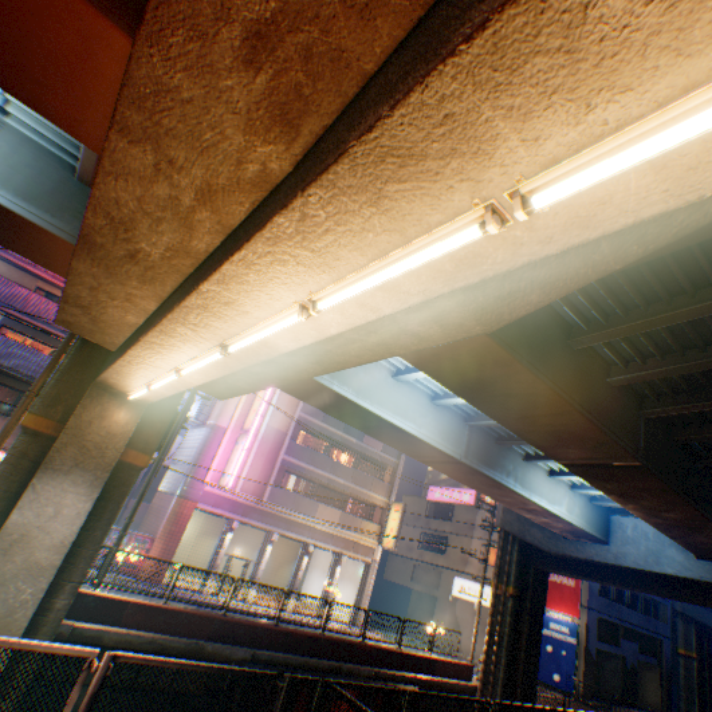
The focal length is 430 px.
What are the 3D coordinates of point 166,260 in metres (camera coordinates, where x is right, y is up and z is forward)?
(-2.64, 1.34, 6.15)

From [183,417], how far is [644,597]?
44.1 meters

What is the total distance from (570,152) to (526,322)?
5777 mm

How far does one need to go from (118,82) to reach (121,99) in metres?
1.27

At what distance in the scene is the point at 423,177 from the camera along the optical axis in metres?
2.77

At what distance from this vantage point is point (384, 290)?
4048mm

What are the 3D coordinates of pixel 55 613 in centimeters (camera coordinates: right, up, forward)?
(-749, -643, 1119)

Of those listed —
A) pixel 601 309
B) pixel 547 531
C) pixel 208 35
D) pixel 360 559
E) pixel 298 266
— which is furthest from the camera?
pixel 360 559

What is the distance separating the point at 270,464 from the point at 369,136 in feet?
92.5

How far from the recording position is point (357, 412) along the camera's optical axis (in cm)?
1263

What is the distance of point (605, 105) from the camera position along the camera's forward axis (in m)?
2.05

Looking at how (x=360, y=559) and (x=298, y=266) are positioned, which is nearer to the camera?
(x=298, y=266)

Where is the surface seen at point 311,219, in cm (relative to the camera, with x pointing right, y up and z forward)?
(-35, 111, 348)

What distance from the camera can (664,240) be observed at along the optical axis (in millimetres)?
3933

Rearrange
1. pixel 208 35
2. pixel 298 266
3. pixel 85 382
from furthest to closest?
pixel 85 382 → pixel 298 266 → pixel 208 35

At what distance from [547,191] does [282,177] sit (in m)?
2.50

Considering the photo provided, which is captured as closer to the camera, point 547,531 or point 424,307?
point 424,307

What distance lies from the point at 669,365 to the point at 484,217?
8.07m

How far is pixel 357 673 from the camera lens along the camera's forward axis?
59.4 ft

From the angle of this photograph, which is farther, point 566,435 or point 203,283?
point 566,435

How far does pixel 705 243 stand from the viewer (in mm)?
6236

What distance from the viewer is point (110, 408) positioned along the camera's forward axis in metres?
12.3

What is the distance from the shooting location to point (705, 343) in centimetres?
808
